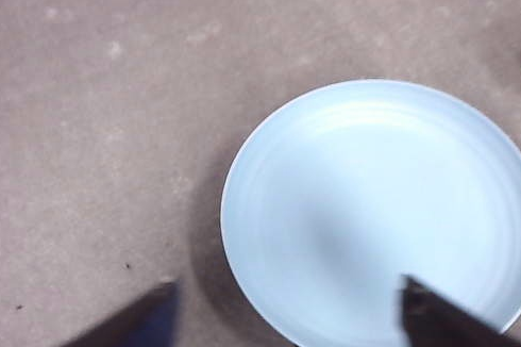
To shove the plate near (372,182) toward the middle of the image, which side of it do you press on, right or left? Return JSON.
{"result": "right"}
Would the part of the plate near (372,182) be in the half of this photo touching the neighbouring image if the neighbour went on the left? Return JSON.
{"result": "no"}
